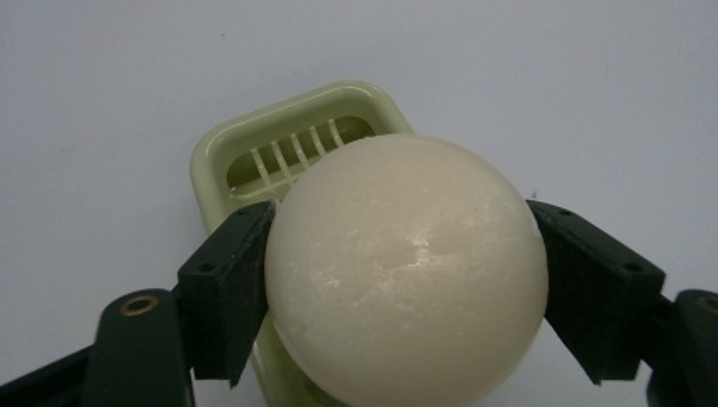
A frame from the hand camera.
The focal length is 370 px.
Need to know the nearer one: the spot at pixel (7, 168) or the dish near (220, 156).
The dish near (220, 156).
the depth at the spot at pixel (234, 153)? (Unit: inches)
5.8 inches.
Say which is more distant from the camera: the spot at pixel (664, 334) or the spot at pixel (571, 192).
The spot at pixel (571, 192).
